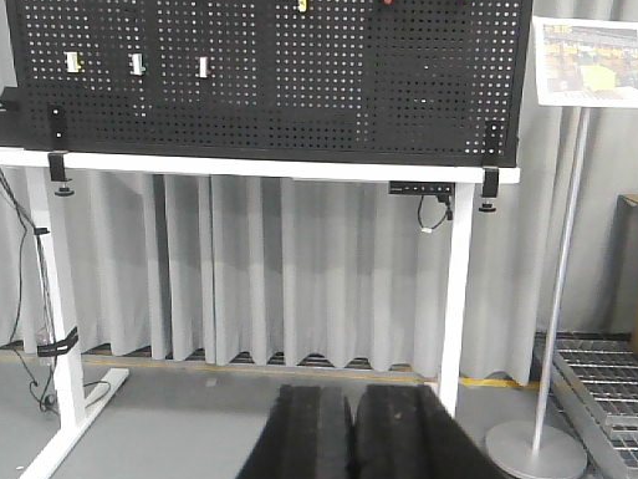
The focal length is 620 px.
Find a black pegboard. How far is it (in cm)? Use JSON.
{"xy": [358, 79], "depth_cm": 120.6}
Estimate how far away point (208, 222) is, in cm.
201.1
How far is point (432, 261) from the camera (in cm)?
202.3
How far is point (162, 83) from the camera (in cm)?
121.6
